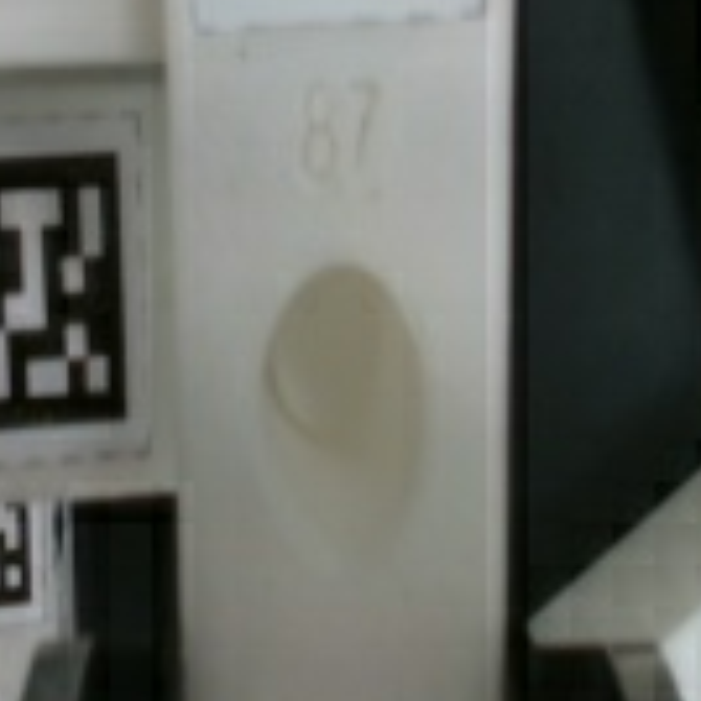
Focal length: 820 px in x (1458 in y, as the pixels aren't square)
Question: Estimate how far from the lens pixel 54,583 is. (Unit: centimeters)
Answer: It's about 18.1 centimeters away.

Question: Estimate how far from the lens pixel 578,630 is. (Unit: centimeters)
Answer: It's about 21.7 centimeters away.

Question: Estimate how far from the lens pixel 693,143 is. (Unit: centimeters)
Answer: It's about 21.3 centimeters away.

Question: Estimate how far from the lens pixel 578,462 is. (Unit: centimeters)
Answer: It's about 22.2 centimeters away.

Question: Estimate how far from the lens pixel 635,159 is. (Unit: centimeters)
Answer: It's about 21.2 centimeters away.

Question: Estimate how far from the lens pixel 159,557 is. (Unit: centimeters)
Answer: It's about 21.2 centimeters away.

